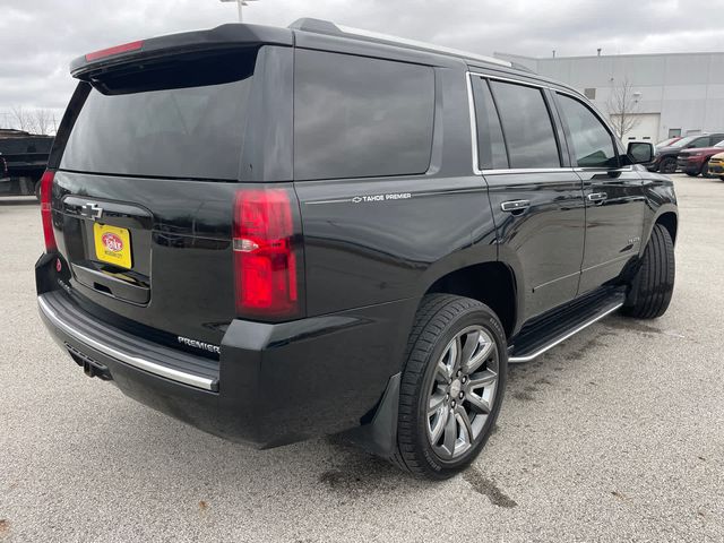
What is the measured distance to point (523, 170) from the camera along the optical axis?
2984 millimetres

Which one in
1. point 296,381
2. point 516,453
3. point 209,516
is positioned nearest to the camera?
point 296,381

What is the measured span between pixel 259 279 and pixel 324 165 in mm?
474

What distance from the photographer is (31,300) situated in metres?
5.48

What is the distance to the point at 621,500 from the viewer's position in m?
2.40

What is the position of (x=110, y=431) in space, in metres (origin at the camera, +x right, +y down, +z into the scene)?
(-1.34, 0.85, 3.02)

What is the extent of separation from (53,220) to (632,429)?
313 centimetres

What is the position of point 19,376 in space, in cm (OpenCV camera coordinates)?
(-224, 68, 371)

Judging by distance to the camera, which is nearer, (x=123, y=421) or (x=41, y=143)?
(x=123, y=421)

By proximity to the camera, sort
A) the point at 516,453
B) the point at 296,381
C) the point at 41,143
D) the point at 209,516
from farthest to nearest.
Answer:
the point at 41,143 → the point at 516,453 → the point at 209,516 → the point at 296,381

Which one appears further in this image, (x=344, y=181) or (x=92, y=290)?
(x=92, y=290)

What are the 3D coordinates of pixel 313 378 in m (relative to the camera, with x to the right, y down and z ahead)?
(-0.17, 0.37, 1.99)

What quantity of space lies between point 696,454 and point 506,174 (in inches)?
64.7

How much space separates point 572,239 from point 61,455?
298 centimetres

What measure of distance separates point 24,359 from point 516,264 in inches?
135

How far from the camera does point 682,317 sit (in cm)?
497

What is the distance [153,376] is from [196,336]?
0.22 metres

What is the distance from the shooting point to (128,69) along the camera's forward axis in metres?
2.34

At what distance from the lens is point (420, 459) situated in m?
2.37

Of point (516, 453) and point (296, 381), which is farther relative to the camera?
point (516, 453)

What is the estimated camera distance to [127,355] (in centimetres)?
219

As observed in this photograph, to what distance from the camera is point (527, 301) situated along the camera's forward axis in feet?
10.0

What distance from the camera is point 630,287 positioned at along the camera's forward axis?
476cm
